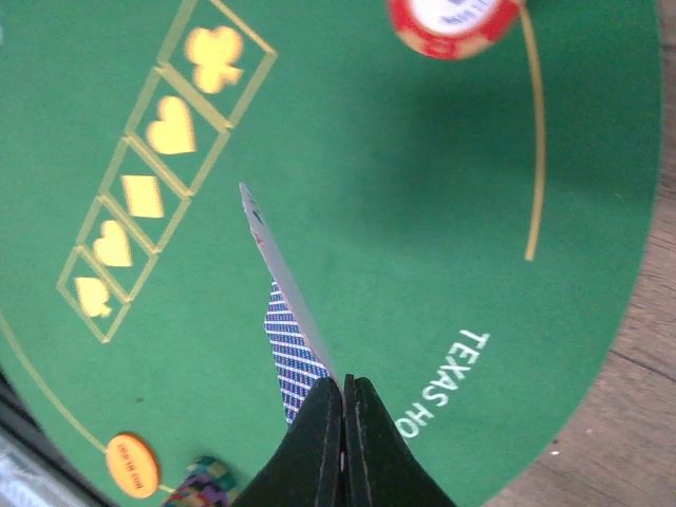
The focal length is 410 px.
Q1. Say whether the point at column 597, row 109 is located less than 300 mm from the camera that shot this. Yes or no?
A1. Yes.

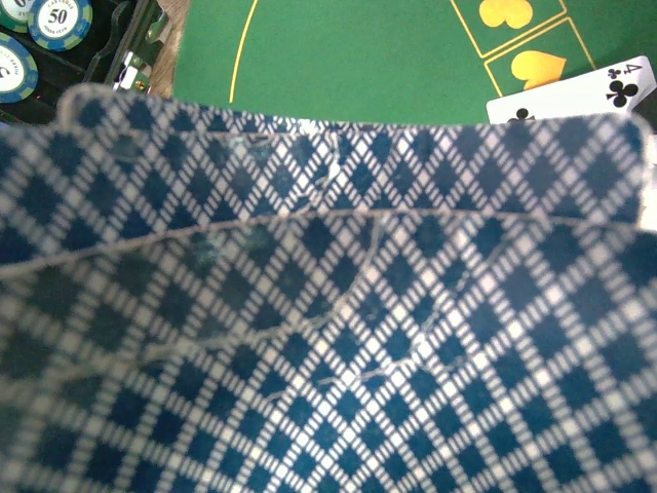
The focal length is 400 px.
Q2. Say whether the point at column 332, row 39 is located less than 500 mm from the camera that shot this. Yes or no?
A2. Yes.

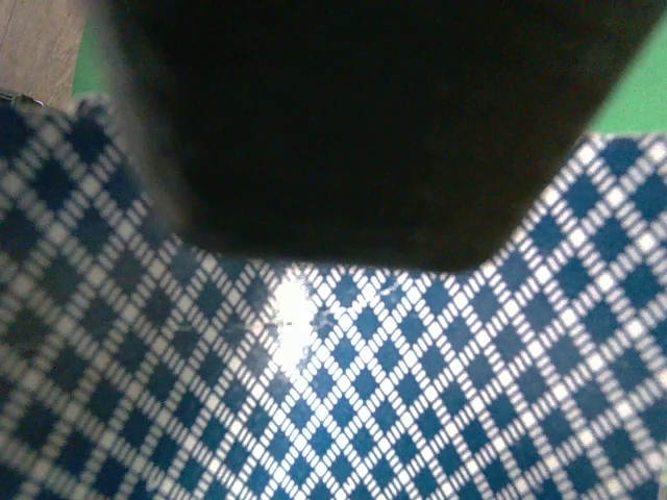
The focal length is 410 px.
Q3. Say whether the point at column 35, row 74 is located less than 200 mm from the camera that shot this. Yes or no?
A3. No.

